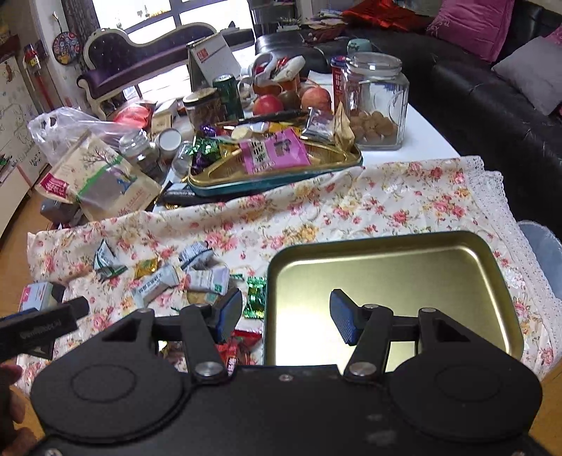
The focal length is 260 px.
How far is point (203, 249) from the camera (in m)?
0.347
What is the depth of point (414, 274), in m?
0.311
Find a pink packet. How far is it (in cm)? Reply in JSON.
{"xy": [283, 149], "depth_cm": 41.7}
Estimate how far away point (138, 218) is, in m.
0.387
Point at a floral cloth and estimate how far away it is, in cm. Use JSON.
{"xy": [438, 195], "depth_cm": 39.5}
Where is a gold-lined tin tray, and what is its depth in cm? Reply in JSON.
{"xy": [449, 273], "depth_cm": 30.3}
